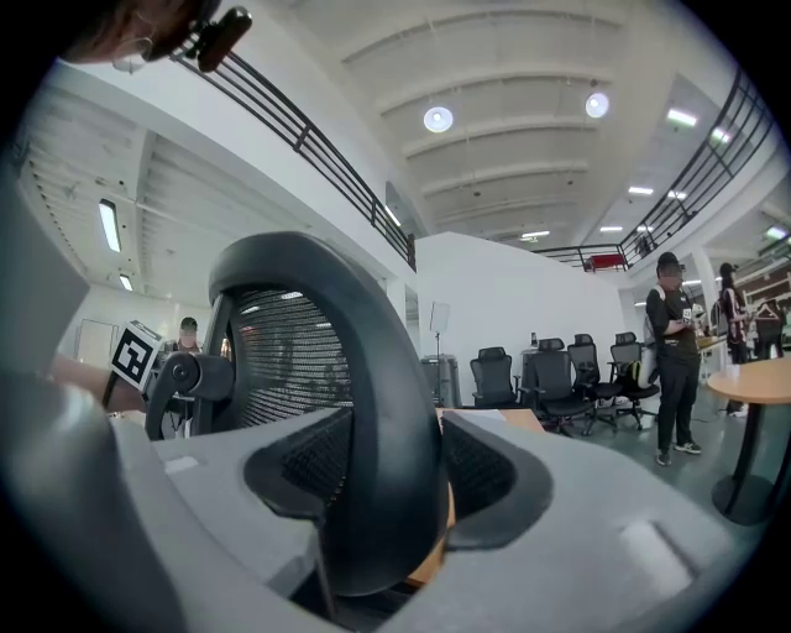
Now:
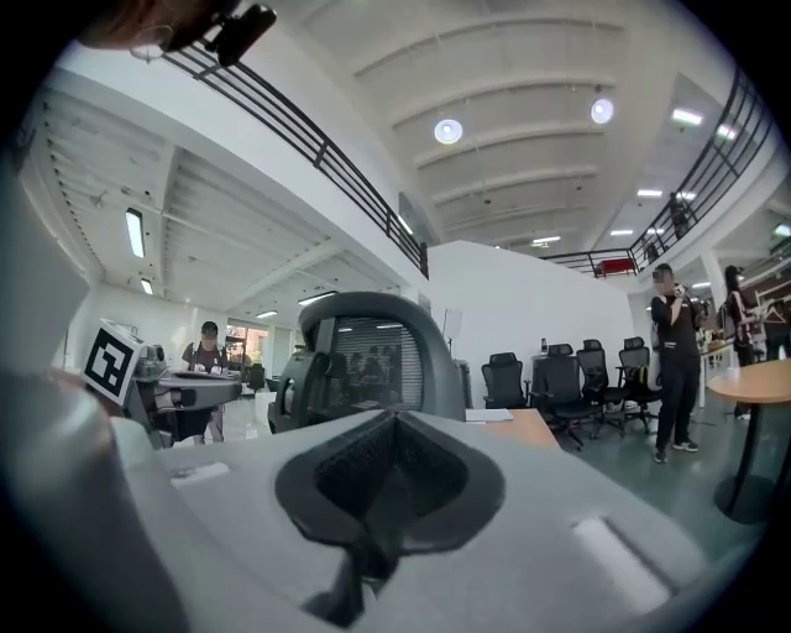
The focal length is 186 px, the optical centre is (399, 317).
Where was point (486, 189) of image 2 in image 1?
[476, 181]
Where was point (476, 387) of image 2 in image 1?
[464, 383]
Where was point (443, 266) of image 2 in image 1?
[431, 258]
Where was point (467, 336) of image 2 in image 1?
[455, 330]
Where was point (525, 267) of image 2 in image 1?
[515, 260]
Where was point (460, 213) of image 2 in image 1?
[449, 205]
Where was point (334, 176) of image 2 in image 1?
[317, 162]
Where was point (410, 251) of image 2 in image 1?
[397, 243]
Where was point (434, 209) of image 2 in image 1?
[423, 200]
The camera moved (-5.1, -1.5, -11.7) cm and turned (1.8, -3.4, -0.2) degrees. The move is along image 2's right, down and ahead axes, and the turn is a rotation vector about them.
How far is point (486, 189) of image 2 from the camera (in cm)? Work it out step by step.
Match in image 1: (476, 181)
Lens distortion: too large to triangulate
Depth by eye ≈ 488.6 cm
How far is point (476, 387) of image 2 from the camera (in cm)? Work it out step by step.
Match in image 1: (464, 383)
Lens distortion: small
With the camera's turn undone = (464, 383) rotated by (-1.8, 3.4, 0.2) degrees = (477, 392)
Shift in y = 392 − 387 = 5 px, too small to triangulate
Depth by eye ≈ 320.2 cm
